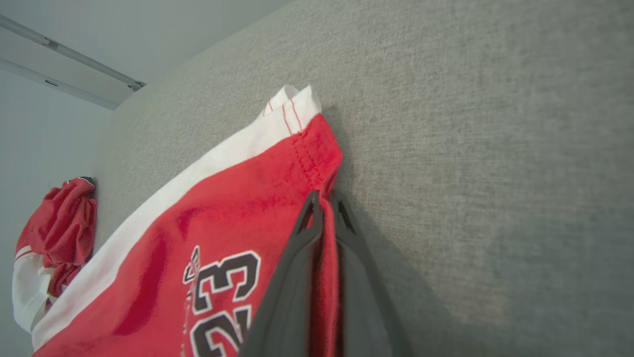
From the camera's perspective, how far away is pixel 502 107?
7.4 centimetres

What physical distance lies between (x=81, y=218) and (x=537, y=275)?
396mm

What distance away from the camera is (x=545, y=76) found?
0.229 feet

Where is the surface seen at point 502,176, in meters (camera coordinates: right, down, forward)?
(0.054, 0.000, 0.070)

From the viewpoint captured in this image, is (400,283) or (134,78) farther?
(134,78)

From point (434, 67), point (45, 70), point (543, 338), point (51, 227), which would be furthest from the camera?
point (45, 70)

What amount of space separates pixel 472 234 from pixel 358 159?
0.045 metres

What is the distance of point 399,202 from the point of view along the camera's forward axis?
0.274 ft

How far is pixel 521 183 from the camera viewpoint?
0.067 m

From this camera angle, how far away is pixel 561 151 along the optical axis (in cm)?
6.4

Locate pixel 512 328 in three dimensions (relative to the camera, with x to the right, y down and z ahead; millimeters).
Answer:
(50, 39, 61)

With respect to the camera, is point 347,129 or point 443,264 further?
point 347,129

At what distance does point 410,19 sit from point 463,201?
7.8cm

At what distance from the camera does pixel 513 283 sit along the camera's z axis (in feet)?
0.206

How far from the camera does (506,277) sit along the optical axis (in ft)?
0.210

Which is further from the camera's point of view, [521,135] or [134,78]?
[134,78]

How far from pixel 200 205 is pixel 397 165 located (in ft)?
0.355

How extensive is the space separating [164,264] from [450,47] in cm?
18.7

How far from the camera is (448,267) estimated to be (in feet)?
0.235

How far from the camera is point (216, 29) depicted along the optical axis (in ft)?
1.927

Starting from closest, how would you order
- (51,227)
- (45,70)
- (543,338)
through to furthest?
(543,338)
(51,227)
(45,70)

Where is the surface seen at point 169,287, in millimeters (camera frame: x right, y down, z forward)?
(-87, 65, 143)
